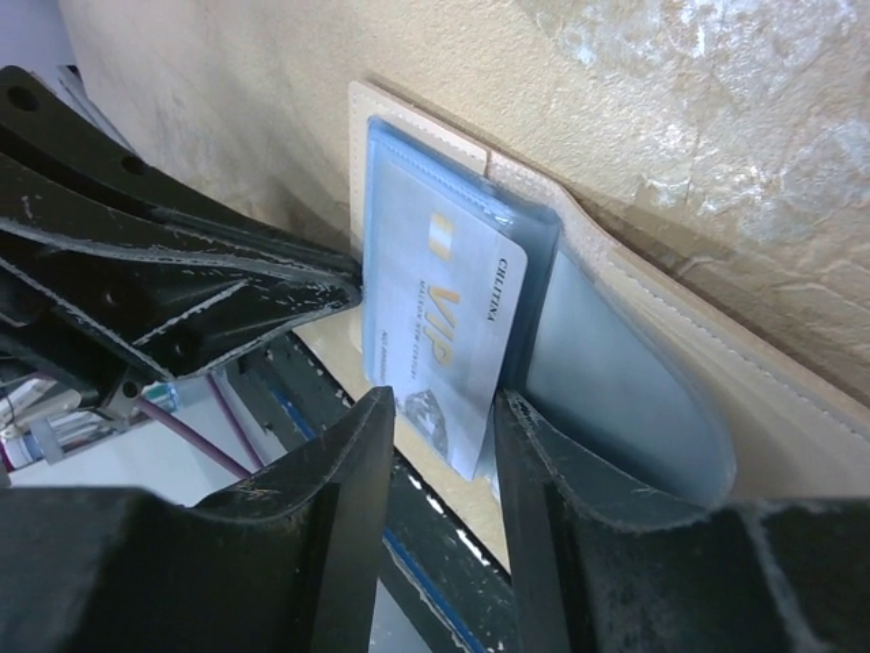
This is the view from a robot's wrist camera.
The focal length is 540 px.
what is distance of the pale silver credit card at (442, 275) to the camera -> Approx. 14.0 cm.
